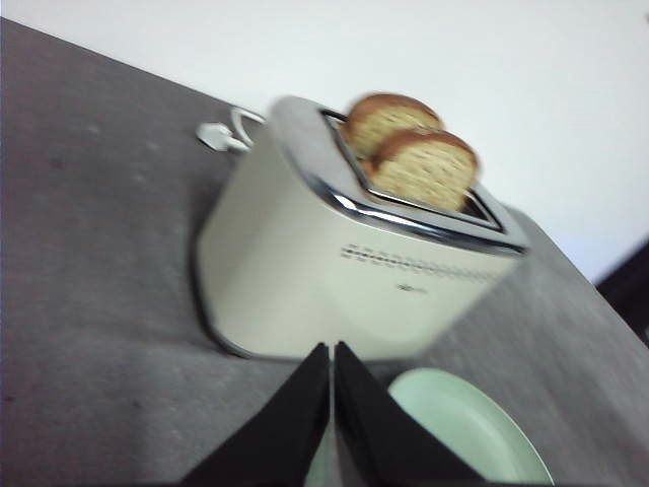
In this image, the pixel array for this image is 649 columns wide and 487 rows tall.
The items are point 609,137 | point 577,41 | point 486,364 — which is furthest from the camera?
point 609,137

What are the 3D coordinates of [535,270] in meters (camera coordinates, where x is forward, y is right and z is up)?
(0.943, 0.416, -0.054)

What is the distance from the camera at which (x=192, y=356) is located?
1.202 feet

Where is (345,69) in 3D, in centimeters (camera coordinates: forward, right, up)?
(78.7, 2.3, 29.8)

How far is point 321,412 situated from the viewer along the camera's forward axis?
103 millimetres

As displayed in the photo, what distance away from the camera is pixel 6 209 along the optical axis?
0.377 m

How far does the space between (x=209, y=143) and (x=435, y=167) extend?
37.4cm

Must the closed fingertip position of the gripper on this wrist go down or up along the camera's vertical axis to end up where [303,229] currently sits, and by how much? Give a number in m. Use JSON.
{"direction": "up", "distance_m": 0.039}

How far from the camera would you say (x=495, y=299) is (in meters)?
0.741

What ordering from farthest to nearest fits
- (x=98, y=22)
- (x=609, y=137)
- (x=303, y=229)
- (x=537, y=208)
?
(x=537, y=208), (x=609, y=137), (x=98, y=22), (x=303, y=229)

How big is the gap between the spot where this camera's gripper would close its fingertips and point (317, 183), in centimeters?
18.3

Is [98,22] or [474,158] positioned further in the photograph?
[98,22]

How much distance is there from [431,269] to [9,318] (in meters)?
0.301

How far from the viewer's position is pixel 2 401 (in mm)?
275

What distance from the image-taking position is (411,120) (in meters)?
0.386

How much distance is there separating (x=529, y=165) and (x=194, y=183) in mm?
871

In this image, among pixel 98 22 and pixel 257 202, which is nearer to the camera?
pixel 257 202

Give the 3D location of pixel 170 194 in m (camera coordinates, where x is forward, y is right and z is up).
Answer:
(0.505, -0.176, 0.054)

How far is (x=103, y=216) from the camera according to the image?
428mm

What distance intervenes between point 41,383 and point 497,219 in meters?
0.371

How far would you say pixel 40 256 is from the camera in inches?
14.24

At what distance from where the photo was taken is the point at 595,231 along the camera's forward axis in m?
1.437

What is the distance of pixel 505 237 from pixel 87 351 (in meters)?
0.334

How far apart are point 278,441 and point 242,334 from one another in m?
0.293

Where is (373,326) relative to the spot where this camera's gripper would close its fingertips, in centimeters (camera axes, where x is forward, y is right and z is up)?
(27.0, 3.5, -4.1)

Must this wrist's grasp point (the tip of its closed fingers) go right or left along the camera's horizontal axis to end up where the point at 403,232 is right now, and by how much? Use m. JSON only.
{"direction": "right", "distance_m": 0.048}
